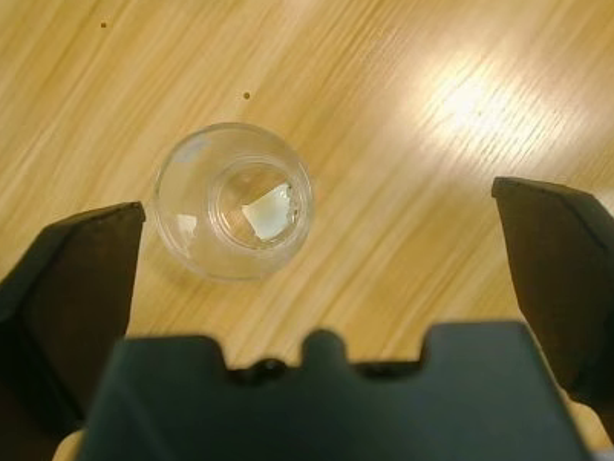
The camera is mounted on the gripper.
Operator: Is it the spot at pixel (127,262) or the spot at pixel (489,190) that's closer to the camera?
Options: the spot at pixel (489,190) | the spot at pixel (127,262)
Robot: the spot at pixel (127,262)
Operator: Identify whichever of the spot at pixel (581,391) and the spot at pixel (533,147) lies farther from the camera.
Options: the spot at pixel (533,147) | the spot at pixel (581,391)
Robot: the spot at pixel (533,147)
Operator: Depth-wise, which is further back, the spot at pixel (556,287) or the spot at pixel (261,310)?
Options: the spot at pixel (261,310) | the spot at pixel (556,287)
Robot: the spot at pixel (261,310)
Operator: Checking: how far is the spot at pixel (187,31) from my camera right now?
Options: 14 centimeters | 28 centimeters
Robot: 28 centimeters
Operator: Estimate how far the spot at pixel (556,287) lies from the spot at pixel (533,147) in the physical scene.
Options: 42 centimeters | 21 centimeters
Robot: 21 centimeters
